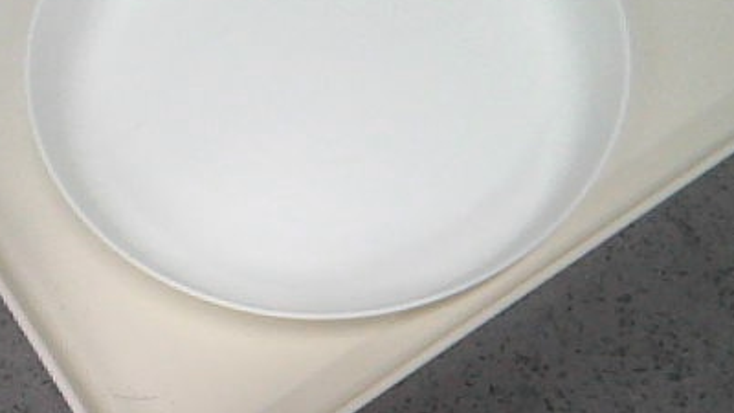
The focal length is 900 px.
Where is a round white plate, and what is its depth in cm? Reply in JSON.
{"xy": [323, 131], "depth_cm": 28.8}
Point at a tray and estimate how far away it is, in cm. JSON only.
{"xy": [197, 393], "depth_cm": 26.1}
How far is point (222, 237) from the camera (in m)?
0.277
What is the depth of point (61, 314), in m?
0.272
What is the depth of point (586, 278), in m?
0.265
